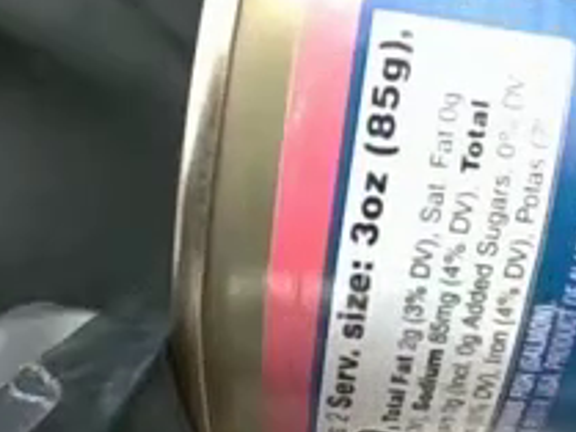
**Compared with the spot at pixel (423, 276), is the spot at pixel (34, 15) closer to the camera? Return JSON.**
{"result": false}

**Could you tell me how far apart the can seen at (467, 100) and the spot at pixel (9, 174) really are? I need it in metres. Return JSON.**
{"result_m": 0.398}

**Tell me: the spot at pixel (9, 174) or the can seen at (467, 100), which is nearer the camera? Return JSON.**
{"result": "can seen at (467, 100)"}

**Depth to the spot at pixel (447, 103), please. I need it in metres. Return JSON.**
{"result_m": 0.071}

**the spot at pixel (279, 78) further than 0.1 m from cam
Return JSON.**
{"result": false}

**What's the distance to the spot at pixel (53, 403) from the camera position? I need it in metres. Return JSON.**
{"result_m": 0.069}

**What's the distance from my viewpoint to the spot at pixel (453, 28)? I need it in metres. Return JSON.**
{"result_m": 0.071}

**I'd like to know the distance between the spot at pixel (34, 15) and the spot at pixel (53, 403). I need it in metres. Return JSON.**
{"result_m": 0.108}

